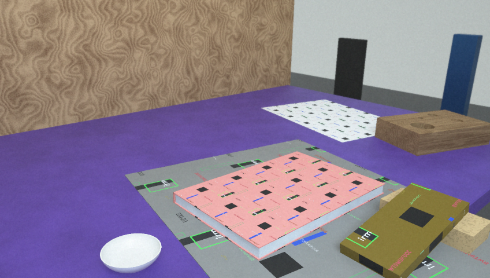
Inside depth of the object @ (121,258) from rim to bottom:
12 millimetres
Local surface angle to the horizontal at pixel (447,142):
90°
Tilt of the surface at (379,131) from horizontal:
90°
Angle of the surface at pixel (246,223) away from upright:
90°
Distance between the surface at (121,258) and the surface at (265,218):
162 millimetres
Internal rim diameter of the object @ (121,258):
58 millimetres
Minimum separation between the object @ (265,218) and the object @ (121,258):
70 millimetres
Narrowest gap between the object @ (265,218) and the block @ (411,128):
183 millimetres
